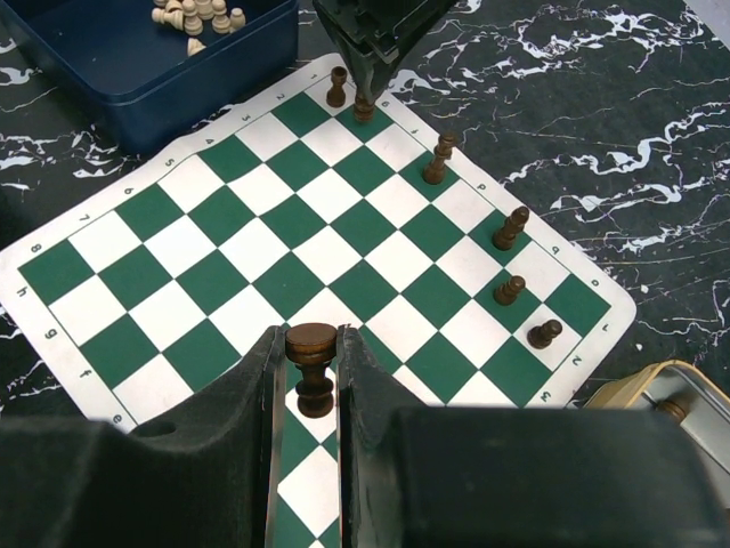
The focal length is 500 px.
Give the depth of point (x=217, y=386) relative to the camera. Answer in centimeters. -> Its depth is about 9.5 centimeters.
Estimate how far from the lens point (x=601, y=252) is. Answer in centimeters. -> Roughly 39.3 centimeters from the viewpoint.
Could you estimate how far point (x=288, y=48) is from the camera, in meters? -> 0.417 meters, roughly.
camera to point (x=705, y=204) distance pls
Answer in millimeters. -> Somewhere near 429 millimeters.
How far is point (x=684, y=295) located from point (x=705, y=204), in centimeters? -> The distance is about 9.6 centimeters.
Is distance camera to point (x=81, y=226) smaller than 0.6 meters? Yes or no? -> Yes
